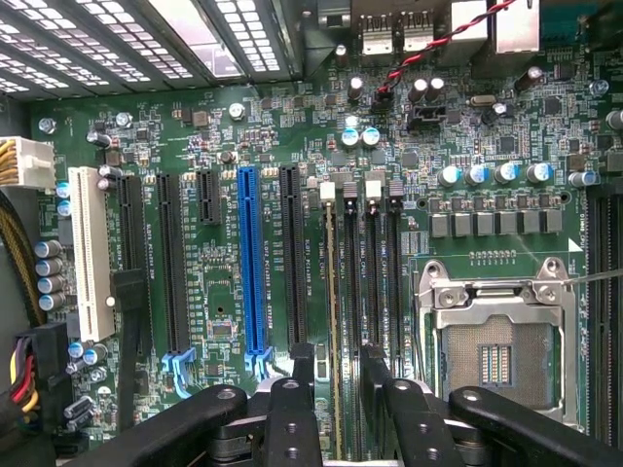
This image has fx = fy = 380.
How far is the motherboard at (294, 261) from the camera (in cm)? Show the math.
Physical size ≈ 26.6 cm
Edges: (63, 273), (586, 247)
Size in pixels = sqrt((586 - 63)^2 + (273 - 247)^2) = 524 px
Depth = focal length * physical size / size in pixels = 380 * 26.6 / 524 = 19.3 cm
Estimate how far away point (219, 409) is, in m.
0.091
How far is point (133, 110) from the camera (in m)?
0.196
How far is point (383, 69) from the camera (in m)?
0.185
